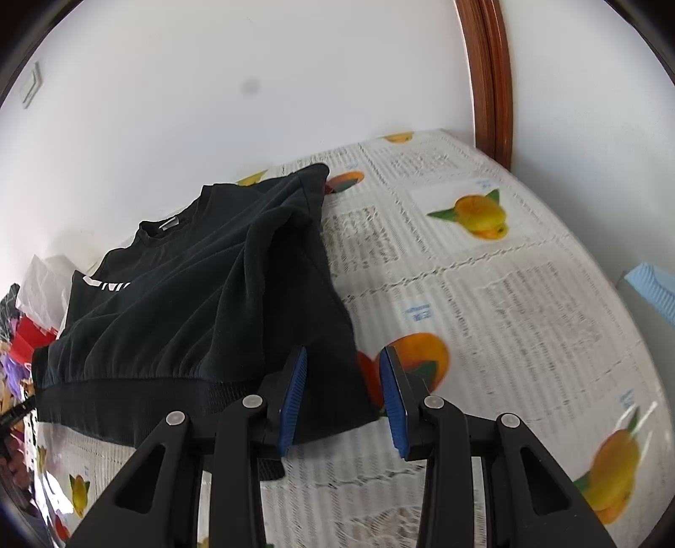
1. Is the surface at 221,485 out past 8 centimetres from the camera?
no
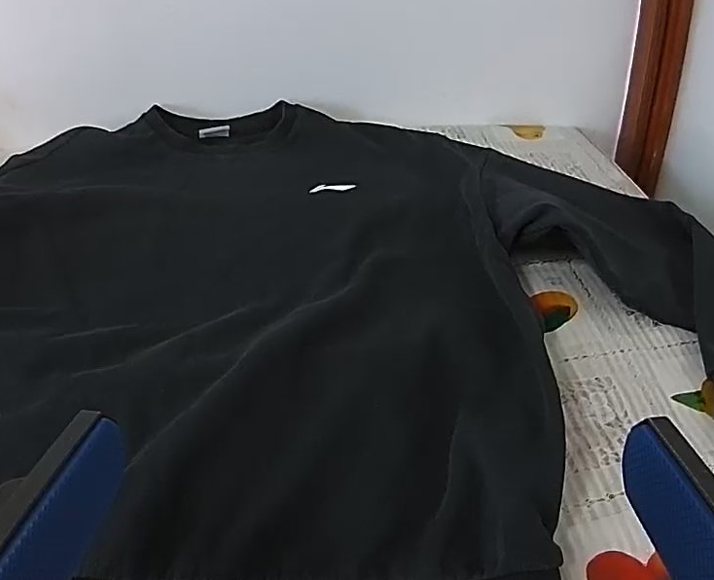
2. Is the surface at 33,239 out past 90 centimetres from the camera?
no
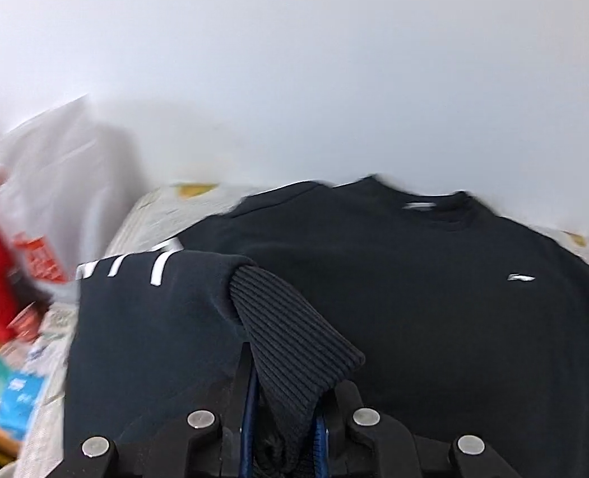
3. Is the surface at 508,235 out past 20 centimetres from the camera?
yes
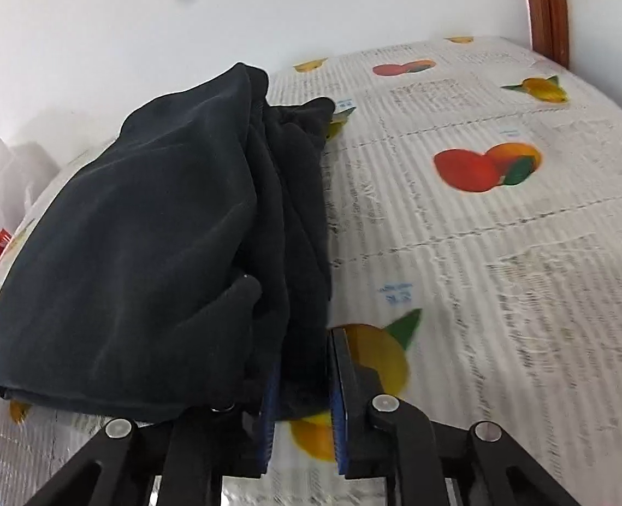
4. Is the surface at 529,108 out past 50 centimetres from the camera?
no
